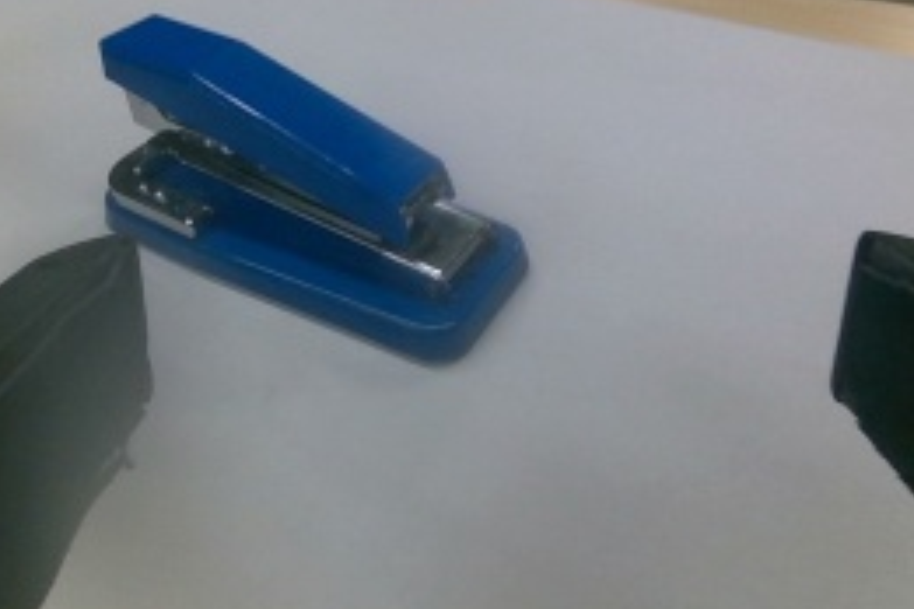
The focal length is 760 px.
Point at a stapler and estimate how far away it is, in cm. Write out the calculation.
Pixel: (278, 190)
Edge pixels: (251, 287), (338, 104)
Size in the image = sqrt((338 - 251)**2 + (287 - 104)**2) = 203 px
True size ~ 5.7 cm
Depth = focal length * true size / size in the image = 760 * 5.7 / 203 = 21.3 cm
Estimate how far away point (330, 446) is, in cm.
17.7
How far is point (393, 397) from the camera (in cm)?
18.6
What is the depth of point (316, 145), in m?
0.20
